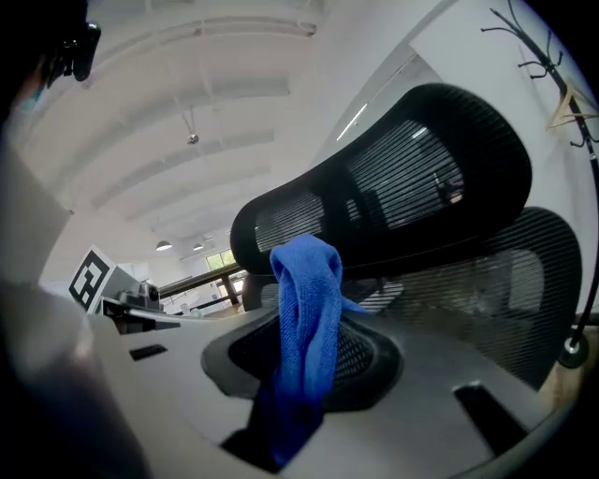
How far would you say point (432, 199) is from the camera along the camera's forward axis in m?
0.09

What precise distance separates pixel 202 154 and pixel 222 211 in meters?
2.88

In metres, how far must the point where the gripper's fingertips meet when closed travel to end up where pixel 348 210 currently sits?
0.11

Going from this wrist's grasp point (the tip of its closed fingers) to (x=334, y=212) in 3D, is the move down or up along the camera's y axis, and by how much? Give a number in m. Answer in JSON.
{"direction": "up", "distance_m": 0.083}

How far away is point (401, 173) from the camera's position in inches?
4.05

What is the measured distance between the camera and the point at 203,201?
422.6 cm

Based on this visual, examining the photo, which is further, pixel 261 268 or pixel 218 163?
pixel 218 163

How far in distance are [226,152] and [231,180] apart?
1100 mm

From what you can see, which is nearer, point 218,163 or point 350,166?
point 350,166

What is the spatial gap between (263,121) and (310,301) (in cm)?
367.1

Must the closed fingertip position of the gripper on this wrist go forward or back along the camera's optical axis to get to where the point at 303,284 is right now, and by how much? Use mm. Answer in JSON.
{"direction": "back", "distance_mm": 35}

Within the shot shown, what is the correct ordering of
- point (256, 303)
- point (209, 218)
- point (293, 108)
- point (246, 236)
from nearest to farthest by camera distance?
point (246, 236) < point (256, 303) < point (293, 108) < point (209, 218)

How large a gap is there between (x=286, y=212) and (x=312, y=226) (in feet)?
0.17

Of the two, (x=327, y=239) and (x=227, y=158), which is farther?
(x=227, y=158)

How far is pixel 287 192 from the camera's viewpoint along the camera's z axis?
225mm

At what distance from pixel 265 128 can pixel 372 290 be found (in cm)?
380.1

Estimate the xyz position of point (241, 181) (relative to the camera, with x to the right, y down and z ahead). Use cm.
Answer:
(-201.9, -186.7, 418.2)

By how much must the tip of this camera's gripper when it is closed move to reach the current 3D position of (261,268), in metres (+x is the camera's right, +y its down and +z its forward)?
(-0.065, 0.000, 0.130)

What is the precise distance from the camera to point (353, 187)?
144 mm

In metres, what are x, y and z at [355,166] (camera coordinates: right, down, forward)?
(0.057, -0.080, 0.141)

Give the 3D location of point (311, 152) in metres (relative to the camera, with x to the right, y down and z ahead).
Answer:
(0.126, -1.401, 2.079)

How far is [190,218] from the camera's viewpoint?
15.205 feet

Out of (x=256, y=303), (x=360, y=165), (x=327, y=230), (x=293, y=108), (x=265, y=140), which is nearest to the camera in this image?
(x=360, y=165)

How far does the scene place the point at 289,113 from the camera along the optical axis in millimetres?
2120

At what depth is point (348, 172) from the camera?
14.8 centimetres

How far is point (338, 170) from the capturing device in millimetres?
162

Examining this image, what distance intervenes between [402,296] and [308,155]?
2.53 meters
